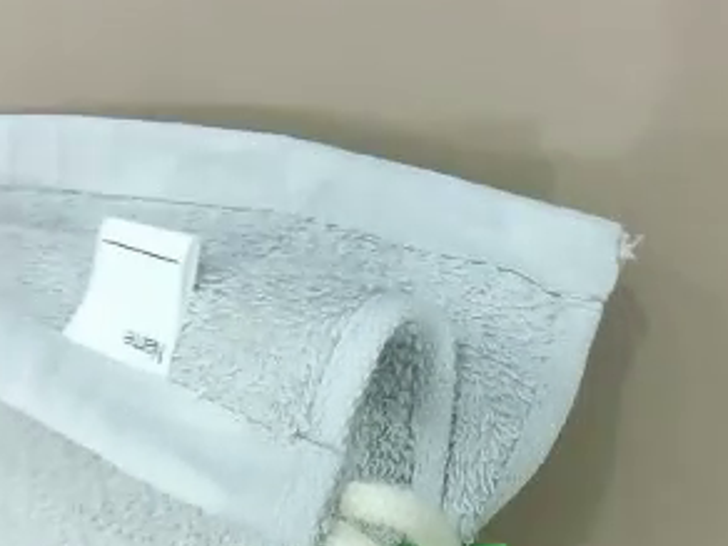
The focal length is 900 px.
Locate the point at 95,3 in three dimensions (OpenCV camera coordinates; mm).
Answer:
(-64, -65, 204)

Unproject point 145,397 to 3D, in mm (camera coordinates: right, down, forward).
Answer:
(-44, 25, 179)

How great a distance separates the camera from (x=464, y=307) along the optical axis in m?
0.166

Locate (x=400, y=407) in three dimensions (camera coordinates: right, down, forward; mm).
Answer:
(7, 25, 164)

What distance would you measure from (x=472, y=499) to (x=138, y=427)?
0.069 meters

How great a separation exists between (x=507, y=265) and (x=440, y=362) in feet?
0.072

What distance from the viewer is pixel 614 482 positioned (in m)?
0.189

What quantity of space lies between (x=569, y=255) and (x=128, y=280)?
88 millimetres

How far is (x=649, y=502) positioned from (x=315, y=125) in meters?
0.110

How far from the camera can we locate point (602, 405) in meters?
0.188

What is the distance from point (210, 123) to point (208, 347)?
54mm

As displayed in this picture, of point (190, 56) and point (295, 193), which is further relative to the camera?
point (190, 56)

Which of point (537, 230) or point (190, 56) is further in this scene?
point (190, 56)

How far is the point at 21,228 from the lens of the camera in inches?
7.84

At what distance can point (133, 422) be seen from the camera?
0.588 ft

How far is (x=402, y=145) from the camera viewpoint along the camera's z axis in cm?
19.1

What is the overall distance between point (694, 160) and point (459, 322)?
0.061 m

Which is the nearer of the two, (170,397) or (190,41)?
(170,397)

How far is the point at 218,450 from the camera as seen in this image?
0.173 m

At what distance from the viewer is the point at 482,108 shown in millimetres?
186

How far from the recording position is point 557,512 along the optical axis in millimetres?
193
